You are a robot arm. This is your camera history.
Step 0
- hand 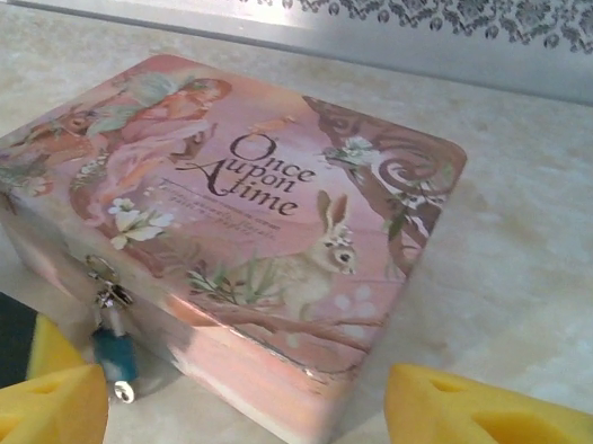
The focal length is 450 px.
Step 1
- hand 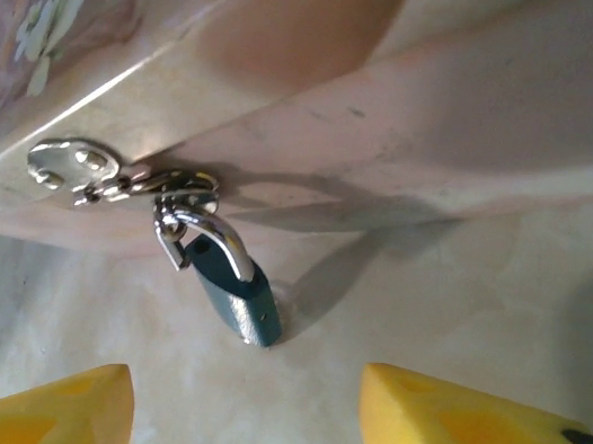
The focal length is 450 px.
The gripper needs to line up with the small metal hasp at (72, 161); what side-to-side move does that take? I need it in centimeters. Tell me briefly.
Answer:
That's 2.9 centimeters left.
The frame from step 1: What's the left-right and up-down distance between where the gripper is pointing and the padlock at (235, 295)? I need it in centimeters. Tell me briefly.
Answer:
0.3 centimeters left and 1.4 centimeters up should do it.
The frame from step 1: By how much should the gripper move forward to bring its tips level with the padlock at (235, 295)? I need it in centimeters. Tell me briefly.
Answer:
That'd be 1.3 centimeters.
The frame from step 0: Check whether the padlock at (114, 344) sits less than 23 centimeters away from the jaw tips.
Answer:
yes
